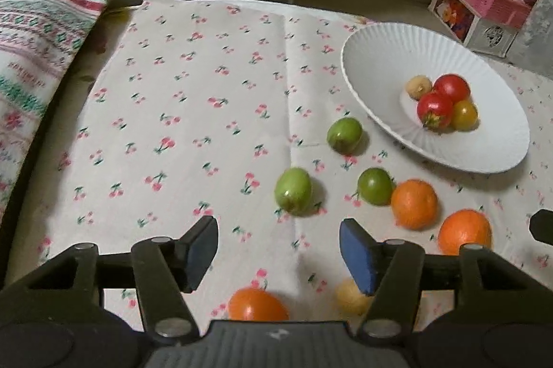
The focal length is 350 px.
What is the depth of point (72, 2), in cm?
32.0
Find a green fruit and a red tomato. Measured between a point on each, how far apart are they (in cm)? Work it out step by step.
Green fruit: at (293, 192), depth ~ 23.9 cm
Red tomato: at (451, 85), depth ~ 32.6 cm
Gap in the image plane ~ 19.0 cm
Depth gap = 32.6 - 23.9 = 8.7 cm
Total distance = sqrt(gap in the image plane**2 + depth gap**2) = sqrt(19.0**2 + 8.7**2) = 20.9 cm
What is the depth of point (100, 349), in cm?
4.9
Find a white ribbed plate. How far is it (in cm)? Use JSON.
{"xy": [382, 56], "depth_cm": 35.6}
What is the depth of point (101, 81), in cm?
30.8
